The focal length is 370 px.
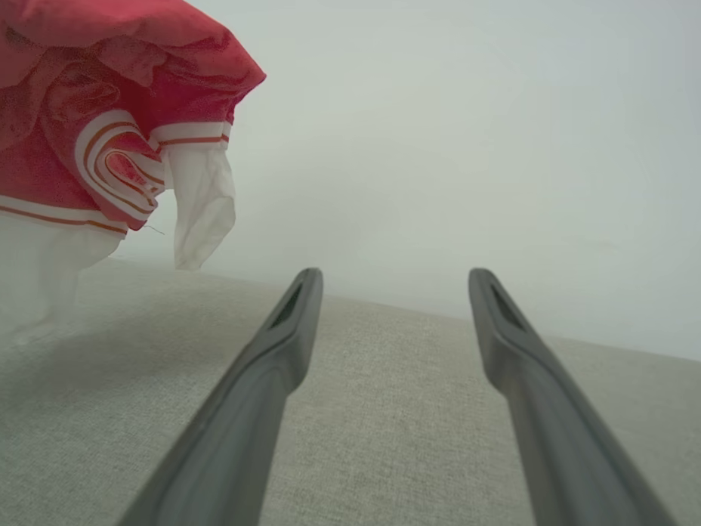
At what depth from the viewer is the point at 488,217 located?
0.539m

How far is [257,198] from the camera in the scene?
25.90 inches

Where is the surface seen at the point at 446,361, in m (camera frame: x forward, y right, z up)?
(0.339, 0.090, -0.092)

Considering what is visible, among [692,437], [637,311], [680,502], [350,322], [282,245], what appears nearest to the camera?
[680,502]

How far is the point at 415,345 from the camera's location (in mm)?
365

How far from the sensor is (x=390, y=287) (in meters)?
0.635

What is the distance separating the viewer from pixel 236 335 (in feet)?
1.210

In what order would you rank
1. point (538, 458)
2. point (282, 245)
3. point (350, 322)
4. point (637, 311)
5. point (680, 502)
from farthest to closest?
point (282, 245)
point (637, 311)
point (350, 322)
point (680, 502)
point (538, 458)

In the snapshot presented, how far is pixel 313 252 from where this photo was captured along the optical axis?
66.0 cm

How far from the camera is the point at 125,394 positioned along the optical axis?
11.57 inches

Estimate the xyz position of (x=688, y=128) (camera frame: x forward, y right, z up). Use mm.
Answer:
(415, 434, 173)

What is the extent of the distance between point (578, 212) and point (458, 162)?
0.187m

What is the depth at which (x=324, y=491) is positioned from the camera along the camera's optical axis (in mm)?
222

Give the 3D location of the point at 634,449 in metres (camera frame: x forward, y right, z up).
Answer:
(0.250, 0.212, -0.140)

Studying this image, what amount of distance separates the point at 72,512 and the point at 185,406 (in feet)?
0.280

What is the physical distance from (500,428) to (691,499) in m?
0.130

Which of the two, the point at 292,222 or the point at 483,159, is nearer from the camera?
the point at 483,159

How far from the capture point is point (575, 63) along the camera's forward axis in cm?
43.6

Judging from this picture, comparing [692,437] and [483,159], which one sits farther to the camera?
[483,159]

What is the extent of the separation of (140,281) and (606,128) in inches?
24.93

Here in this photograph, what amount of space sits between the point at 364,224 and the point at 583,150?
1.114 feet

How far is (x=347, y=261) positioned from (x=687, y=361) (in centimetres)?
48.9

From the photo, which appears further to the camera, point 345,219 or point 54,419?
point 345,219
